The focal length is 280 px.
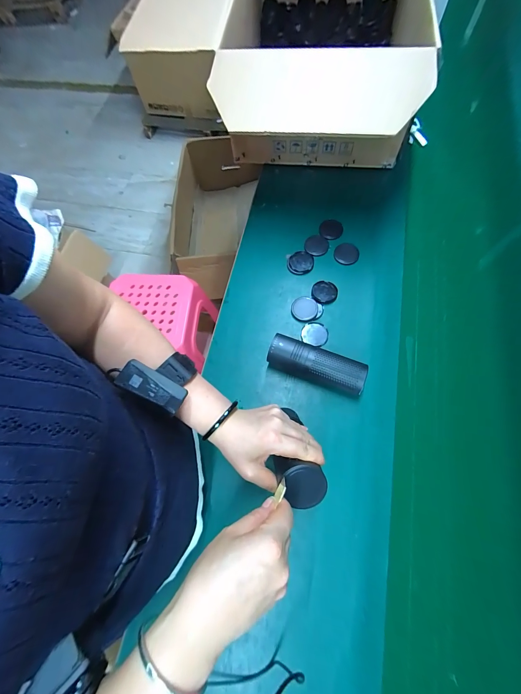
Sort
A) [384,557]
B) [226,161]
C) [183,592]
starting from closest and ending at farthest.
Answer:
[183,592], [384,557], [226,161]

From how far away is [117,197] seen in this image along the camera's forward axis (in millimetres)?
1767

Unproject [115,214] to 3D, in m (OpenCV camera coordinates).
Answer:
(-0.878, -0.802, 1.703)

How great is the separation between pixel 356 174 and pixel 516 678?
3.644 feet

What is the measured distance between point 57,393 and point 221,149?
59.34 inches

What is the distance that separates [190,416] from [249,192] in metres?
1.43

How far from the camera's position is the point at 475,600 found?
0.67 metres

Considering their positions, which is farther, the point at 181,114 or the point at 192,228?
the point at 181,114

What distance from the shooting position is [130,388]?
283 mm

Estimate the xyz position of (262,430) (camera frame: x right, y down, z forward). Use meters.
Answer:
(0.003, 0.092, 0.310)

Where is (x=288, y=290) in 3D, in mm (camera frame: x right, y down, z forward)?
(57, -114, 570)

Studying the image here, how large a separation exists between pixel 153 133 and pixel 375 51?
1910mm

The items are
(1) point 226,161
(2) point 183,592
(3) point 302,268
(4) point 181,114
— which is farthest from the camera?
(4) point 181,114

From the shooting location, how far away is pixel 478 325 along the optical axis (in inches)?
58.67

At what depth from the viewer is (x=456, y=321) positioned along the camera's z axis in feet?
5.10

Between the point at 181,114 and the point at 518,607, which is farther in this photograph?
the point at 181,114

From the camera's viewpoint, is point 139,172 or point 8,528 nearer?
point 8,528

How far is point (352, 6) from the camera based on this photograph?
2.586 feet

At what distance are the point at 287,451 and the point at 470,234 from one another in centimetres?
158.0

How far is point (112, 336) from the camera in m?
0.31

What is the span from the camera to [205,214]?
1423 millimetres

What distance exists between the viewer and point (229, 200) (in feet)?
4.76

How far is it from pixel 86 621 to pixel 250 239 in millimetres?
621
